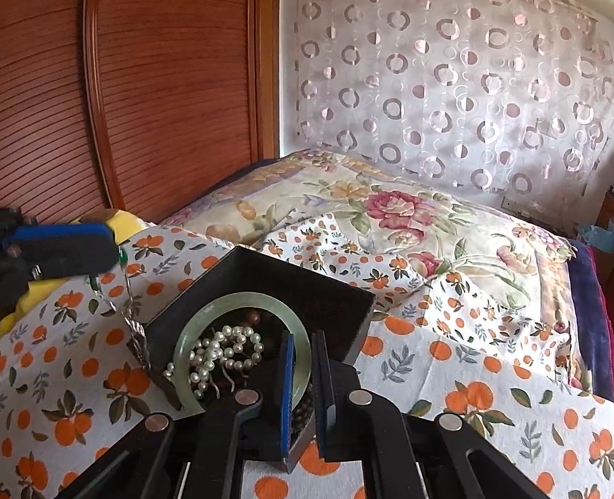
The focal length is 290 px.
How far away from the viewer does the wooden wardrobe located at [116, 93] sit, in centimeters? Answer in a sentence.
In this image, the depth of the wooden wardrobe located at [116, 93] is roughly 62.3 centimeters.

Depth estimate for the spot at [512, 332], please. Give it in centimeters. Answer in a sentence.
The z-distance from the camera to the spot at [512, 332] is 52.1 centimeters.

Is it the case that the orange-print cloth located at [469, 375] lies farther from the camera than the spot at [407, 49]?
no

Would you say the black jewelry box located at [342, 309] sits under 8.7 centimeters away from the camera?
no

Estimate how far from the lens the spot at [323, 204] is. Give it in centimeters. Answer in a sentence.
From where the picture was taken, the spot at [323, 204] is about 101.9 centimeters away.

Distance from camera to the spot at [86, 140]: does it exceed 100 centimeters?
no

